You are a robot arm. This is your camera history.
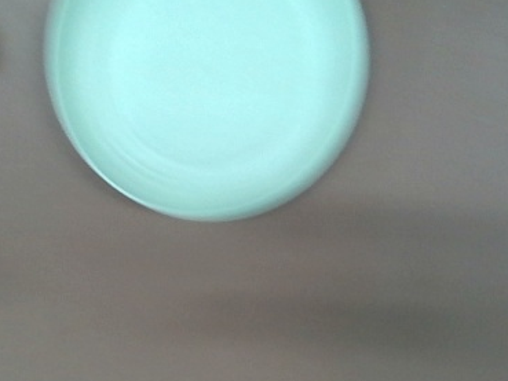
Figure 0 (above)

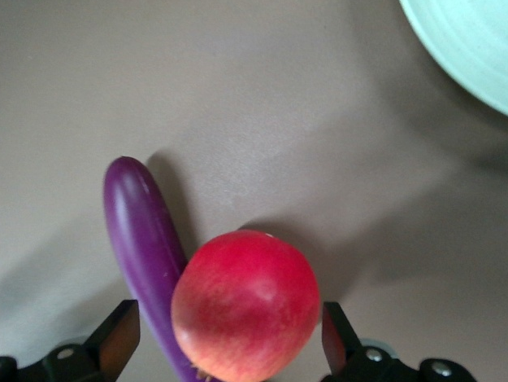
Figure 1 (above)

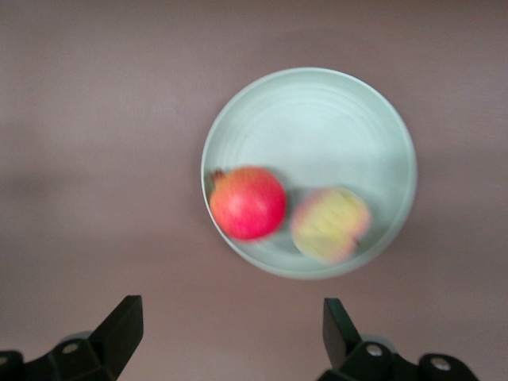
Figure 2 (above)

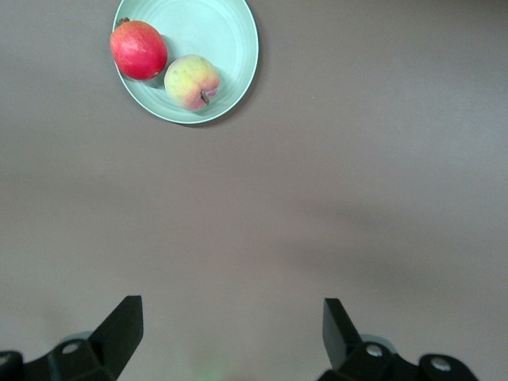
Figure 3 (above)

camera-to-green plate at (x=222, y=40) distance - 49 cm
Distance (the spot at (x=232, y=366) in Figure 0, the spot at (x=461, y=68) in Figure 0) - 30 cm
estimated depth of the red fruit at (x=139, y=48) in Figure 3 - 43 cm
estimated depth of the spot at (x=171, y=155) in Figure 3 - 53 cm
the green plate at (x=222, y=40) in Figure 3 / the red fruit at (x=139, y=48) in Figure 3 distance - 13 cm
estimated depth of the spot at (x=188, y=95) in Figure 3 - 44 cm
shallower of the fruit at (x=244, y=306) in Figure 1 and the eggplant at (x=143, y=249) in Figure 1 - the fruit
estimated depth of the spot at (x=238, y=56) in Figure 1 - 20 cm
